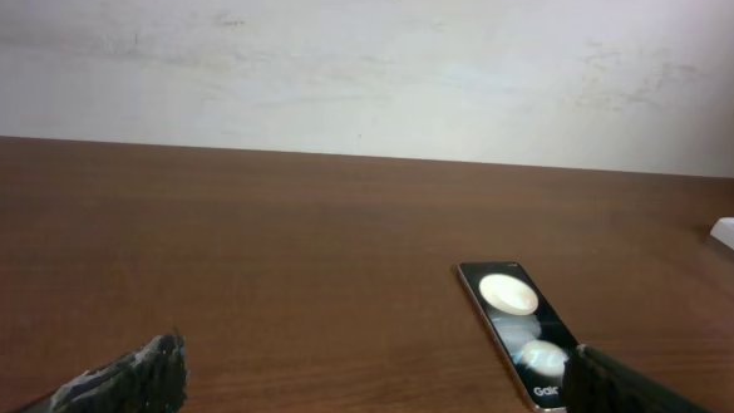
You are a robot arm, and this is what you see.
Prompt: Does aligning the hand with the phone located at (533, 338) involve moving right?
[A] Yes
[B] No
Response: [A] Yes

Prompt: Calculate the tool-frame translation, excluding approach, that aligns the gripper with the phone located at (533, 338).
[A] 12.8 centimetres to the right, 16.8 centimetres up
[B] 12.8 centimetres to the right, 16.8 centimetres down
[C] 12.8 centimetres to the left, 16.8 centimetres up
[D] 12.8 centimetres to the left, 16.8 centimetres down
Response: [B] 12.8 centimetres to the right, 16.8 centimetres down

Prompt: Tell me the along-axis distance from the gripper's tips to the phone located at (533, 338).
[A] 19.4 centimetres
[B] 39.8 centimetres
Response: [A] 19.4 centimetres

